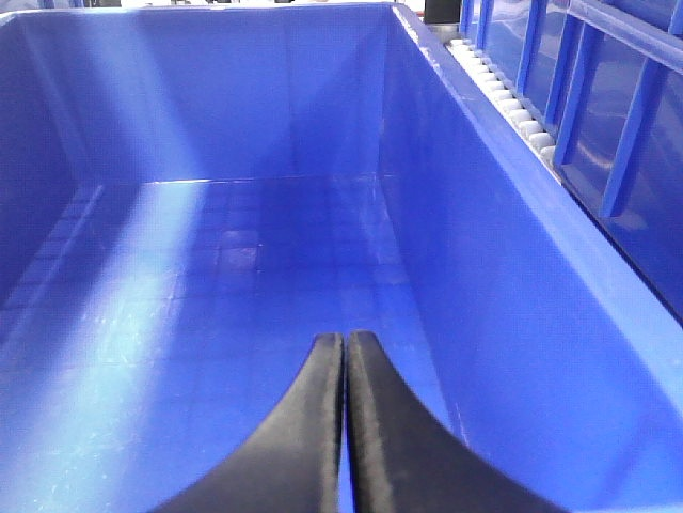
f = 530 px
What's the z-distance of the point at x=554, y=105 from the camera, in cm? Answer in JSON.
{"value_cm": 60.3}

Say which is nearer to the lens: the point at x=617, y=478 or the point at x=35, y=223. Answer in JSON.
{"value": "point at x=617, y=478"}

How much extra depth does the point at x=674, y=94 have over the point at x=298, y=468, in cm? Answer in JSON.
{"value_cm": 31.0}

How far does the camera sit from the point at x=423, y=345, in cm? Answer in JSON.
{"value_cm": 36.0}

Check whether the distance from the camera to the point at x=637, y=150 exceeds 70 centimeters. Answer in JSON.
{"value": false}

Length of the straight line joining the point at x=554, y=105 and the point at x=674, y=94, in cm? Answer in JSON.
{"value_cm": 23.1}

